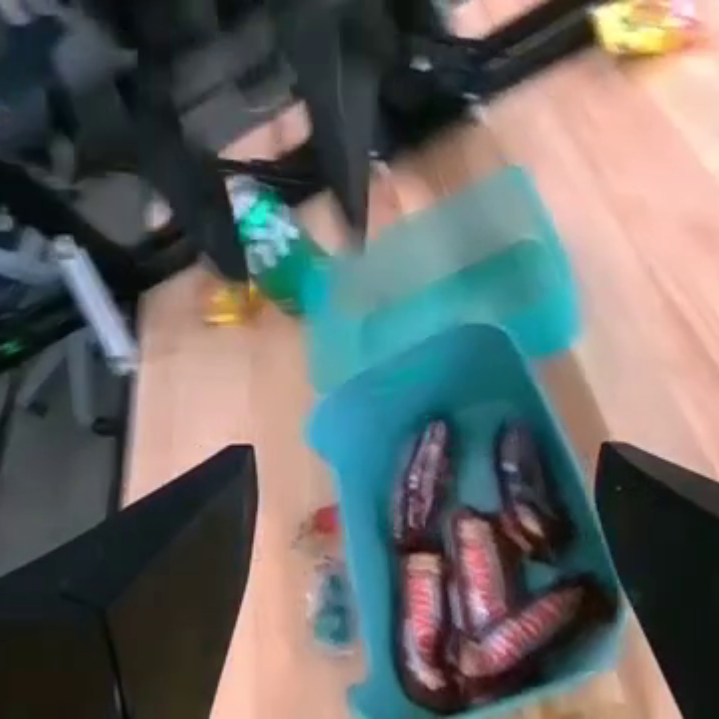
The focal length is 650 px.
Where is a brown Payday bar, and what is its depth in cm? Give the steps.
Pixel: (426, 472)
Endpoints: (408, 549), (437, 420)
Size in pixels = sqrt((437 - 408)^2 + (549 - 420)^2) = 132 px
Real size: about 8.4 cm
Distance = focal length * real size / size in pixels = 650 * 8.4 / 132 = 41.4 cm
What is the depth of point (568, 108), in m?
0.557
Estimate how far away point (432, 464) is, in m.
0.415
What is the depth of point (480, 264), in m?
0.515
